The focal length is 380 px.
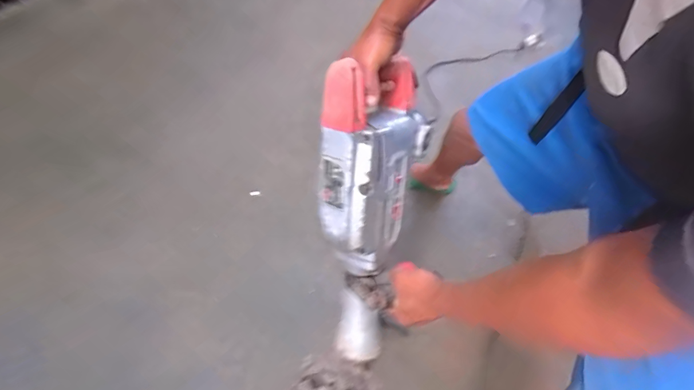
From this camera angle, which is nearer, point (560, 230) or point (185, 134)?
point (560, 230)

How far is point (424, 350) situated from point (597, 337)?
0.710m

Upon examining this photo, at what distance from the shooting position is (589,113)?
51.5cm

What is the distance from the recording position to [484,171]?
1260 millimetres

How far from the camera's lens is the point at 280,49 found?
1.782 metres

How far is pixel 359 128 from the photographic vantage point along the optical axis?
1.845 feet

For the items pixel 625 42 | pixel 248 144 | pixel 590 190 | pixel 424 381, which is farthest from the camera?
pixel 248 144

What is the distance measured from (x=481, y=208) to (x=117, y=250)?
1.213m

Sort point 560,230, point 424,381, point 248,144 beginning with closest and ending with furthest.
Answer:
point 424,381 < point 560,230 < point 248,144

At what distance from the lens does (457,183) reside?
48.66 inches

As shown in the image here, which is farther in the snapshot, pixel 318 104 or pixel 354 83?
pixel 318 104

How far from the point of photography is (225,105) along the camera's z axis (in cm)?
160.2

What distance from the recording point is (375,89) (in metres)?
0.557

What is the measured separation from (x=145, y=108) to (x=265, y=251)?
820 mm

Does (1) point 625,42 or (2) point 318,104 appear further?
(2) point 318,104

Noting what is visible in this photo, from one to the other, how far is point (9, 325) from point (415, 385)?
0.911m

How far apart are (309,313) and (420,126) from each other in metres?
0.561

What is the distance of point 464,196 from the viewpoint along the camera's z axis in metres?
1.224

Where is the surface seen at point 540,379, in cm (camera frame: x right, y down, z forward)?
(46.8, 44.5, 92.4)

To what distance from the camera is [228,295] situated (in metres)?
0.963

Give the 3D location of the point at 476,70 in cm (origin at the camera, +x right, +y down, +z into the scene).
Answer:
(56.9, -55.1, 168.7)

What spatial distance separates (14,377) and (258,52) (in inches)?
53.99

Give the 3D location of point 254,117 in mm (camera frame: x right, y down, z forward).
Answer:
(-424, -356, 1755)
